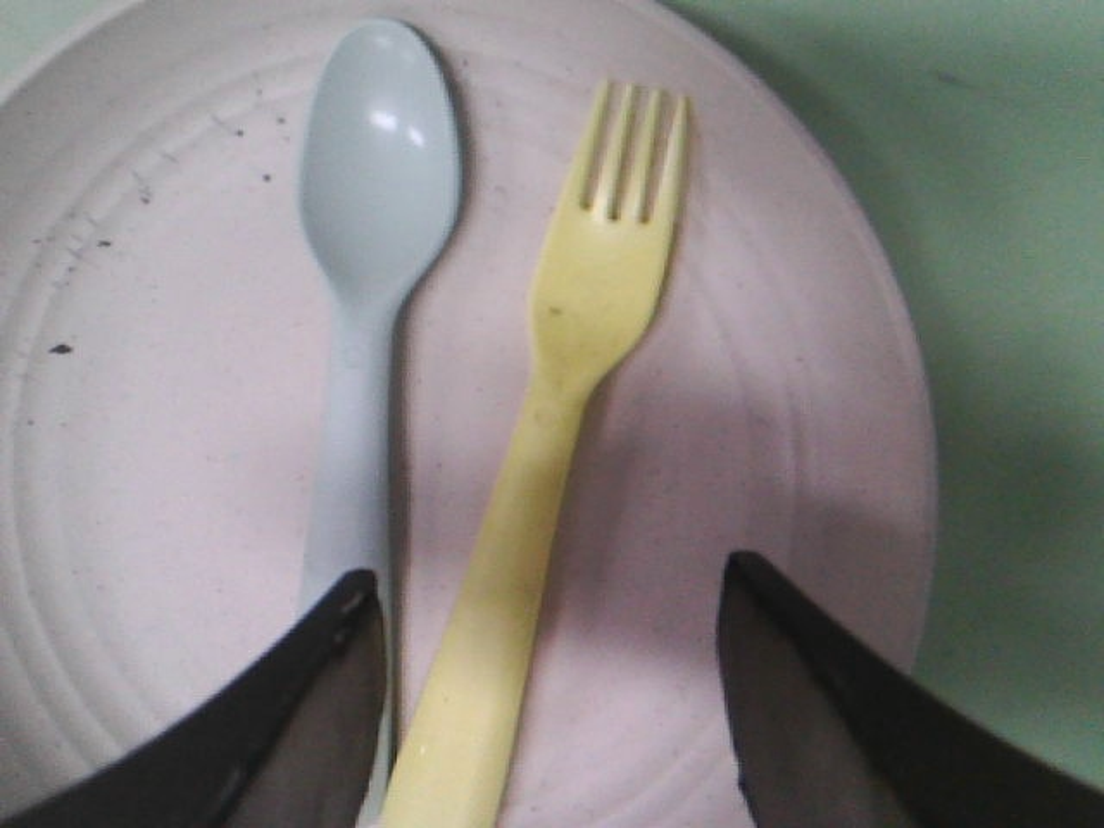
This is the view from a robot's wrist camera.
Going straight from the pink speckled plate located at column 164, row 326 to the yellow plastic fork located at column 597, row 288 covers 9.1 centimetres.
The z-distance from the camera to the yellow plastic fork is 17.0 centimetres.
